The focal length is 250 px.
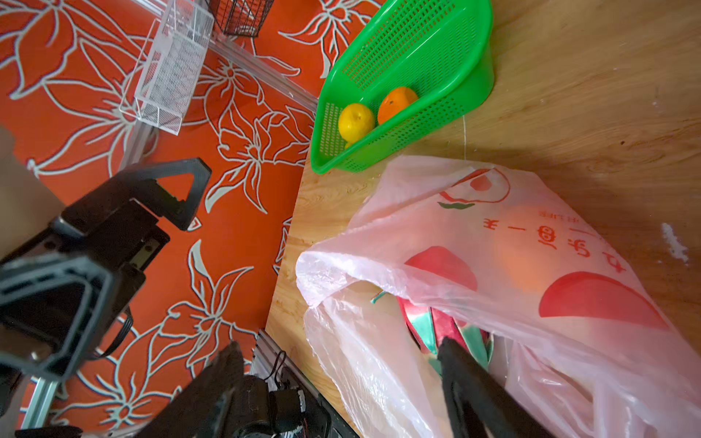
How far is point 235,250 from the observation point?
28.66 inches

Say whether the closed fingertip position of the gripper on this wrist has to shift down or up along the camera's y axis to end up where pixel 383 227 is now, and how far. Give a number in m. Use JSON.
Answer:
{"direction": "up", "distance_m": 0.037}

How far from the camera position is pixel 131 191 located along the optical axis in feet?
0.69

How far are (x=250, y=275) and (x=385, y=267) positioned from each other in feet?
2.18

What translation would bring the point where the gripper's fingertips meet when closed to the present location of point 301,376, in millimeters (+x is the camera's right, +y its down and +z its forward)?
(-85, 273, 422)

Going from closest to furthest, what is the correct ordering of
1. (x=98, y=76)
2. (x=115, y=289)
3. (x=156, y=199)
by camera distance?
(x=115, y=289), (x=156, y=199), (x=98, y=76)

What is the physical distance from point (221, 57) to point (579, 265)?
89.5 cm

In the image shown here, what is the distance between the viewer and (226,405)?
81 millimetres

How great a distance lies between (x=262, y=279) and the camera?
767 mm

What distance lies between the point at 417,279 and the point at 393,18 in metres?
0.48

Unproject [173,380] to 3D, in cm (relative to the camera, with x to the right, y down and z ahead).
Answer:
(-42.9, 40.2, 62.6)

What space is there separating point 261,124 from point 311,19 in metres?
0.32

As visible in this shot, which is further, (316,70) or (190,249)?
(316,70)

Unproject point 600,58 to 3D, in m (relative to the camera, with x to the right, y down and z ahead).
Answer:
(0.267, -0.148, 0.253)

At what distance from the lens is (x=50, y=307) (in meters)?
0.13

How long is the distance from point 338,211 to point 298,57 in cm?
46.5

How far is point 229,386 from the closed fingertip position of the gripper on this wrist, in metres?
0.04

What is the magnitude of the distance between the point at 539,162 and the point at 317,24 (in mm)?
581

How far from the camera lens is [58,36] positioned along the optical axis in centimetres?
53.9

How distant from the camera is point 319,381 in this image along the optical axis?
18.38 inches

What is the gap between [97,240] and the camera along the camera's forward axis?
0.18 metres

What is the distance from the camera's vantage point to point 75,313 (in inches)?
5.44

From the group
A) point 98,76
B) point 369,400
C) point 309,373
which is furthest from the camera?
point 98,76

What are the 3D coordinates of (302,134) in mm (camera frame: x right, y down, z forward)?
(-140, -259, 876)

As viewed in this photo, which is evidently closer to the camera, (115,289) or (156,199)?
(115,289)

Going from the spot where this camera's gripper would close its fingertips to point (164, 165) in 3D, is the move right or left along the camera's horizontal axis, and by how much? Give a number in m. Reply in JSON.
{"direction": "left", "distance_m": 0.141}

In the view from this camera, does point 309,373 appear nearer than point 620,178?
No
